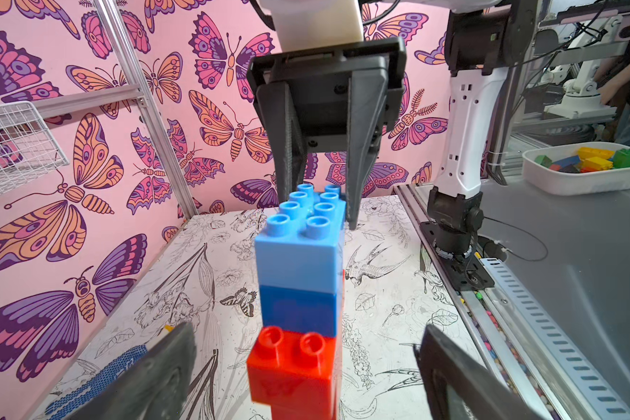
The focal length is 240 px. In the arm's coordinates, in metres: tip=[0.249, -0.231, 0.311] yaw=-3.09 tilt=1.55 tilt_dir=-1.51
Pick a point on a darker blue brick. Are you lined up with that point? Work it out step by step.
Darker blue brick: at (299, 310)
Where the gripper would land if lowered vertically: (308, 336)
Error right in the picture ~ -0.002 m
Error up in the picture ~ 0.002 m
Picture right, in the arm's axes = (cos(yaw), sin(yaw)) = (cos(-3.09), sin(-3.09)) = (-0.999, -0.052)
Picture up, in the arm's axes = (-sin(yaw), cos(yaw)) = (0.052, -0.999)
Move = error right * picture right + error up * picture up = -0.002 * (-0.999, -0.052) + 0.002 * (0.052, -0.999) = (0.002, -0.002) m
Target = tip + move = (0.249, -0.231) + (0.002, -0.002) = (0.251, -0.233) m
Distance to move = sqrt(0.002**2 + (-0.002)**2) = 0.003 m
Lined up (within 0.02 m)? 0.003 < 0.02, so yes
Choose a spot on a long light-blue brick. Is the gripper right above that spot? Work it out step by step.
Long light-blue brick: at (299, 258)
Where the gripper would land if lowered vertically: (308, 336)
Error right in the picture ~ 0.002 m
Error up in the picture ~ 0.007 m
Picture right, in the arm's axes = (cos(yaw), sin(yaw)) = (cos(-3.09), sin(-3.09)) = (-0.999, -0.052)
Picture up, in the arm's axes = (-sin(yaw), cos(yaw)) = (0.052, -0.999)
Move = error right * picture right + error up * picture up = 0.002 * (-0.999, -0.052) + 0.007 * (0.052, -0.999) = (-0.002, -0.007) m
Target = tip + move = (0.249, -0.231) + (-0.002, -0.007) = (0.247, -0.238) m
Distance to move = sqrt((-0.002)**2 + (-0.007)**2) = 0.007 m
Lined up (within 0.02 m)? 0.007 < 0.02, so yes
